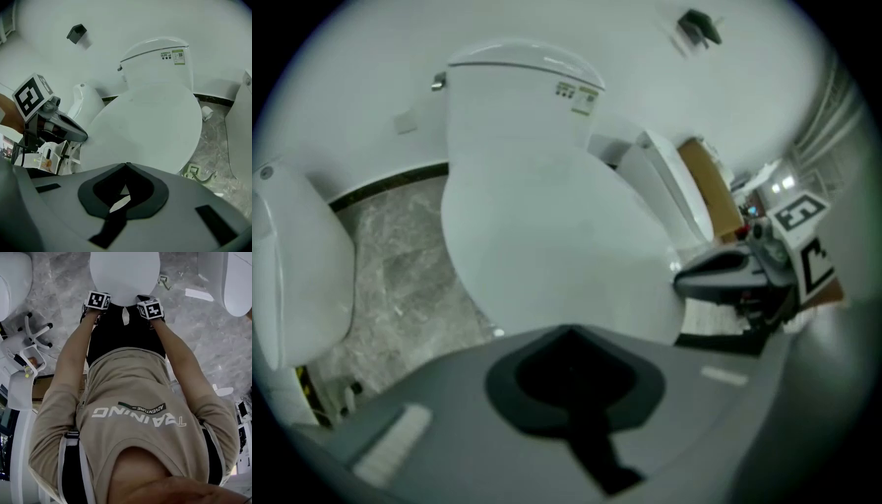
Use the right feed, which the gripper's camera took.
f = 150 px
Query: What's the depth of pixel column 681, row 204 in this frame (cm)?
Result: about 57.2 cm
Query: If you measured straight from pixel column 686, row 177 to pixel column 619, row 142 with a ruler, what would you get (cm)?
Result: about 47.8 cm
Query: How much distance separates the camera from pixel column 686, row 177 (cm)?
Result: about 65.8 cm
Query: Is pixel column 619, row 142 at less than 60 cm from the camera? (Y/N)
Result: N
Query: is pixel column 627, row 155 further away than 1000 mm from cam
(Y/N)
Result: N
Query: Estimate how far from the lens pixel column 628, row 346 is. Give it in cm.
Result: about 7.0 cm
